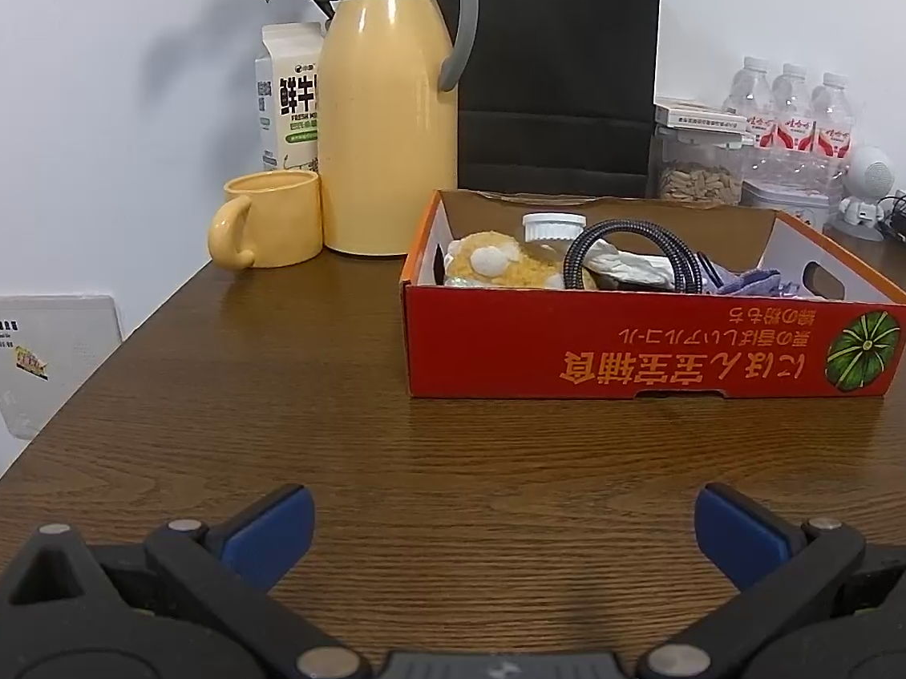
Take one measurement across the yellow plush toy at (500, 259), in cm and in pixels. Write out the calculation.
Real size ≈ 7.6 cm
Opposite edges: (445, 257), (562, 262)
Size in the image = √((562 - 445)² + (262 - 257)²) = 117 px
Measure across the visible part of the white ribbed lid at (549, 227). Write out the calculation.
Real size ≈ 3.9 cm
Opposite edges: (523, 227), (584, 227)
Size in the image = 584 - 523 = 61 px
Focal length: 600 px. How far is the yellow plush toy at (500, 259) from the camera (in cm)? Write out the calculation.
Distance from the camera = focal length · real size / size in the image = 600 · 7.6 / 117 = 39.0 cm
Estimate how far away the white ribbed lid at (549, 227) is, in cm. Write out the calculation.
Distance from the camera = focal length · real size / size in the image = 600 · 3.9 / 61 = 38.4 cm
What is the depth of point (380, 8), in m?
0.47
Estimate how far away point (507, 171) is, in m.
0.67
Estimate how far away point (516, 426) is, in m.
0.32
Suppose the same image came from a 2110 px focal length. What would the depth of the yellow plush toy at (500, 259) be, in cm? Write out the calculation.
Distance from the camera = focal length · real size / size in the image = 2110 · 7.6 / 117 = 137.1 cm
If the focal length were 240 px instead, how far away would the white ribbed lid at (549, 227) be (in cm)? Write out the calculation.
Distance from the camera = focal length · real size / size in the image = 240 · 3.9 / 61 = 15.3 cm
